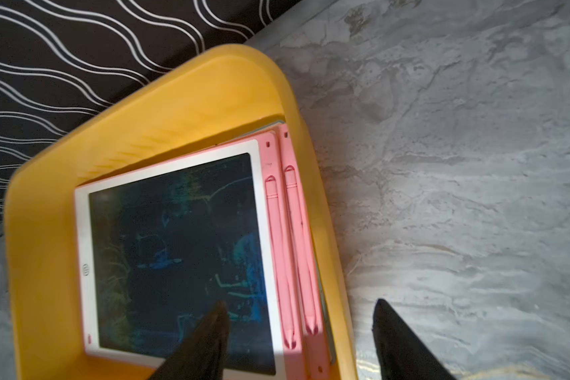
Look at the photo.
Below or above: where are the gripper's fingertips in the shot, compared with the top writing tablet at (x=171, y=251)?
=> below
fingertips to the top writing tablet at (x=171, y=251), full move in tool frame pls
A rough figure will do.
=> left: 13 centimetres, down: 6 centimetres, forward: 10 centimetres
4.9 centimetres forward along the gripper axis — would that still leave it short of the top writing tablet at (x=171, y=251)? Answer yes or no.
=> yes
